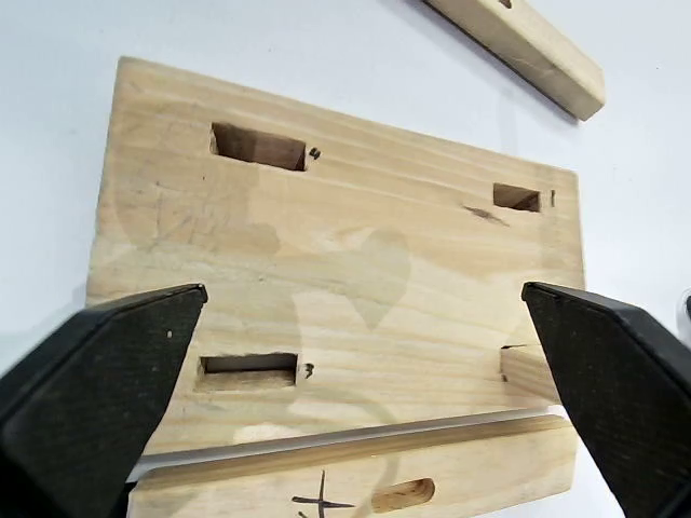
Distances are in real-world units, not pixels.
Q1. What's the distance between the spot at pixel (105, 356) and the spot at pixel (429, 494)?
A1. 14.3 centimetres.

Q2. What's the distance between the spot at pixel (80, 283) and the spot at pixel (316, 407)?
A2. 10.7 centimetres.

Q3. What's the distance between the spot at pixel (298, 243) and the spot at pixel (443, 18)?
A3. 19.6 centimetres.

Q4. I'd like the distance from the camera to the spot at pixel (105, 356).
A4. 6.0 centimetres.

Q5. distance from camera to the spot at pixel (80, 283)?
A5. 13.1 centimetres.

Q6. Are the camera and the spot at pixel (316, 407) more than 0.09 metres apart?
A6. Yep.

